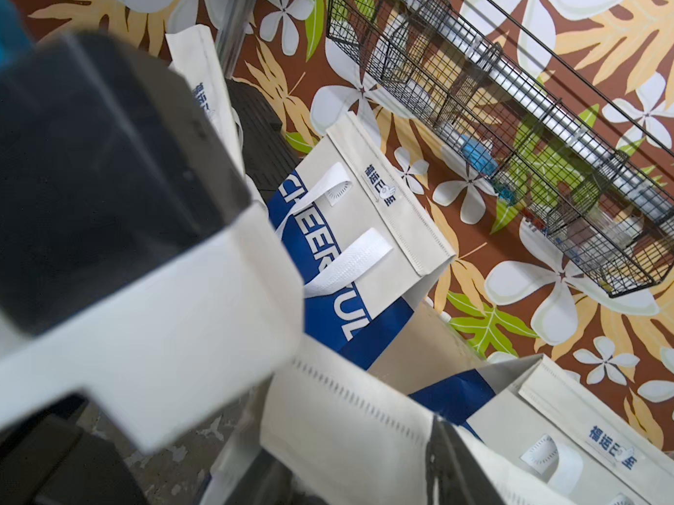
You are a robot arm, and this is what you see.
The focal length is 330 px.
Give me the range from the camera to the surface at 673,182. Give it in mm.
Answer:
450mm
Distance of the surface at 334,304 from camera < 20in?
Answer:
yes
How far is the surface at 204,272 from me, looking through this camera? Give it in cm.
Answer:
4.0cm
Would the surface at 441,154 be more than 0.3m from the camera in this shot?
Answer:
yes
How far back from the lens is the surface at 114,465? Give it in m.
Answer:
0.089m
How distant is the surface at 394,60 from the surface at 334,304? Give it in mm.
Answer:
485mm
